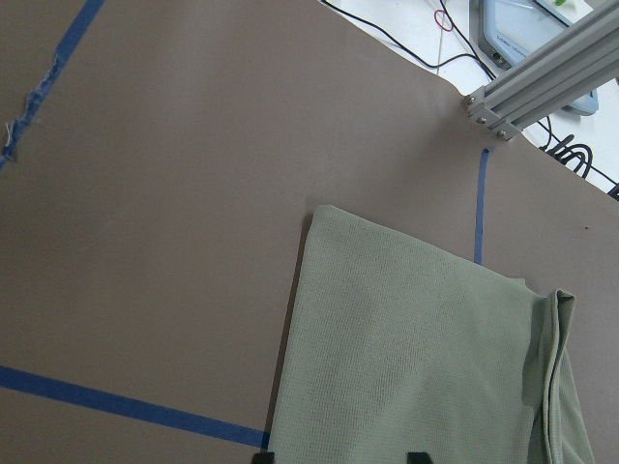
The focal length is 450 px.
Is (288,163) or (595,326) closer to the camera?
(288,163)

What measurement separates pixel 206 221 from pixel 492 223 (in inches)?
12.24

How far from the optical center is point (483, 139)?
0.52 meters

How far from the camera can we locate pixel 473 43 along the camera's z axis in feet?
2.53

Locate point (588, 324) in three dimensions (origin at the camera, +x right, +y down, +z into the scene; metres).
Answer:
(0.316, 0.102, 0.509)

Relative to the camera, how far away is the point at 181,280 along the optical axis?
11.85 inches

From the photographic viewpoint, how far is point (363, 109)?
0.44 meters

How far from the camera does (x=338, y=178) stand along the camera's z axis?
395 millimetres

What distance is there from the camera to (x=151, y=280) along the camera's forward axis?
0.957 feet

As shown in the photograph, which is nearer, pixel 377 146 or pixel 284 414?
pixel 284 414

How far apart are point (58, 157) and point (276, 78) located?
0.625ft

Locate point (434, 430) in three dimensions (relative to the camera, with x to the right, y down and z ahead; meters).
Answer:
(0.100, 0.157, 0.360)

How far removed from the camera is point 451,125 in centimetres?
49.4

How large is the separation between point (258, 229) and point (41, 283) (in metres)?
0.15

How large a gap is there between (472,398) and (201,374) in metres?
0.24

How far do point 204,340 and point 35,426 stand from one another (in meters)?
0.10

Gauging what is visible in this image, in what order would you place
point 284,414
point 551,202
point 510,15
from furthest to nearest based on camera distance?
point 510,15, point 551,202, point 284,414

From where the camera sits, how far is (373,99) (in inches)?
17.64

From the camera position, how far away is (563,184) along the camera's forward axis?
57.4 centimetres

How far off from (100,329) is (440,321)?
0.904ft

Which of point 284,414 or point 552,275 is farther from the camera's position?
point 552,275

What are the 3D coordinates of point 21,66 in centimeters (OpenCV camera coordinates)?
(-18.9, -11.0, 29.3)

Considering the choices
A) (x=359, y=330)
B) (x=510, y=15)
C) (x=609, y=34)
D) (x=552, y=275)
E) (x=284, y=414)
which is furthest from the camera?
(x=510, y=15)
